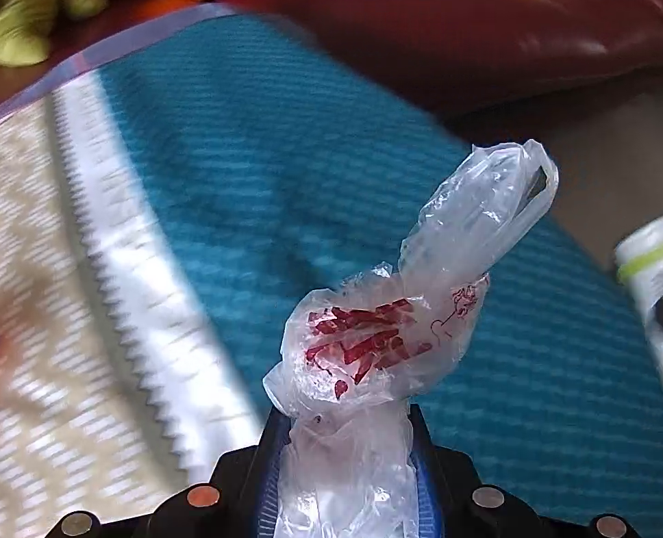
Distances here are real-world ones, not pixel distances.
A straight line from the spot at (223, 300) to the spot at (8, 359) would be 13.6 cm long.
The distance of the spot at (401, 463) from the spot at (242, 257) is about 15.9 cm.
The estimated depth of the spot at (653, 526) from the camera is 15.2 cm.
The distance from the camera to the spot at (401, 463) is 8.7 cm.
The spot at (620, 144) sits 113.5 cm from the camera.
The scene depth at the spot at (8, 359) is 18.7 cm.
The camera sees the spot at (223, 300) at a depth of 21.1 cm.
